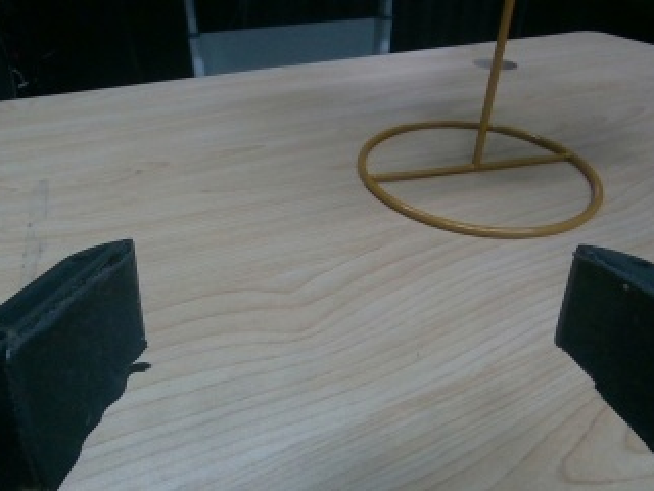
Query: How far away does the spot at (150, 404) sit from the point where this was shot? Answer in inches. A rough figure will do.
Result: Somewhere near 6 in.
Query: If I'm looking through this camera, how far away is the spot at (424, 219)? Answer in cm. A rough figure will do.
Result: 26 cm, roughly.
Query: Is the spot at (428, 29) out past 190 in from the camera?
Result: no
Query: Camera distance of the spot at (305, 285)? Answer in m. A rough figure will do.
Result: Approximately 0.22 m.
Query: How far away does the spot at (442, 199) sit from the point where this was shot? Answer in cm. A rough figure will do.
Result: Around 28 cm.
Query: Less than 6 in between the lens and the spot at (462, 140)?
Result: no
